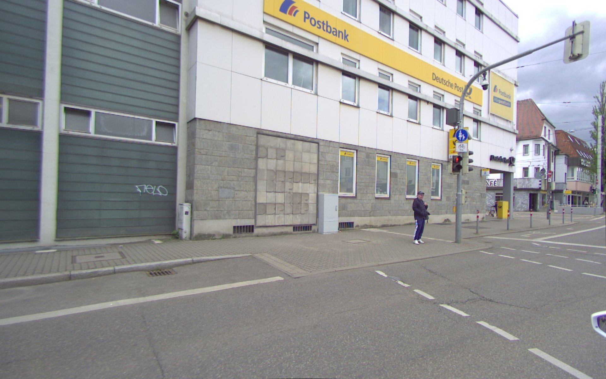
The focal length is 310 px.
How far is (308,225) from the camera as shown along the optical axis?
472 inches

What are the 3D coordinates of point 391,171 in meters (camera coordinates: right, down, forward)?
(4.14, -0.92, 14.92)

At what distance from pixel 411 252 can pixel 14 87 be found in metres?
10.6

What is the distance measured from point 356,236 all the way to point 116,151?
7.83 metres

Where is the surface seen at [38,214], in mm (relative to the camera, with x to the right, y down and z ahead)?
(-6650, 554, 7743)

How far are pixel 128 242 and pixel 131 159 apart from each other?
2397mm

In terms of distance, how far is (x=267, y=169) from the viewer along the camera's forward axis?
10.7m

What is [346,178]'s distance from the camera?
13.5 m

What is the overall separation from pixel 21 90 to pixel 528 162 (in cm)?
4979

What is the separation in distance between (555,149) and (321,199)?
63.0 m

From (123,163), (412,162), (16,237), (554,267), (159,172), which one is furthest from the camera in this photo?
(412,162)

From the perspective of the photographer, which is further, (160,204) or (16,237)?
(160,204)

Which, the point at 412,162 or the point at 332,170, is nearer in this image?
the point at 332,170

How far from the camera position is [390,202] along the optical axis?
14871 millimetres

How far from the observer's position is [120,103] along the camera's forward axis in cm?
891

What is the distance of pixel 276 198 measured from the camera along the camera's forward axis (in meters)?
10.9

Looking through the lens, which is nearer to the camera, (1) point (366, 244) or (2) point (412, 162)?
(1) point (366, 244)

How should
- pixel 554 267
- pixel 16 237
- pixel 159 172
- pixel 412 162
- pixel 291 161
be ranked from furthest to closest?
pixel 412 162, pixel 291 161, pixel 159 172, pixel 16 237, pixel 554 267

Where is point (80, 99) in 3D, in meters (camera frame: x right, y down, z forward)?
(-6.04, -2.38, 8.33)

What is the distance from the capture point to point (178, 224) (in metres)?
9.38

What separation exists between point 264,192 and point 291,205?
124 cm

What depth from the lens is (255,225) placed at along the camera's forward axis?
10.5 metres

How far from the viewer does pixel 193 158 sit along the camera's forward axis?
9.23m
